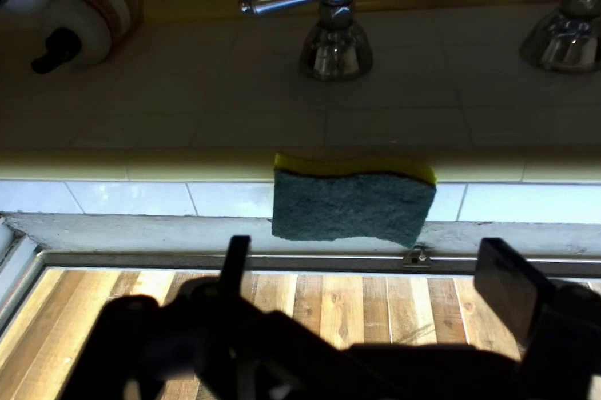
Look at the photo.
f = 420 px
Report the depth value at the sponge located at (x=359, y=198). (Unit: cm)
32 cm.
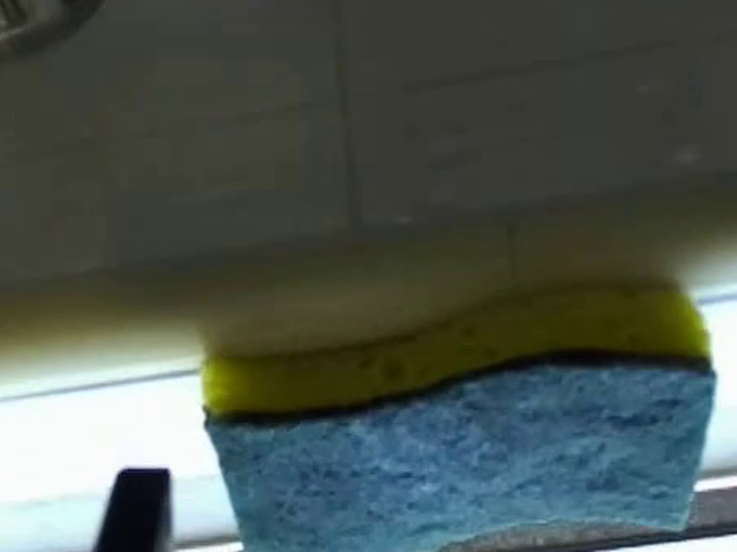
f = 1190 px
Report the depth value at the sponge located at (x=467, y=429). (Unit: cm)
28 cm.
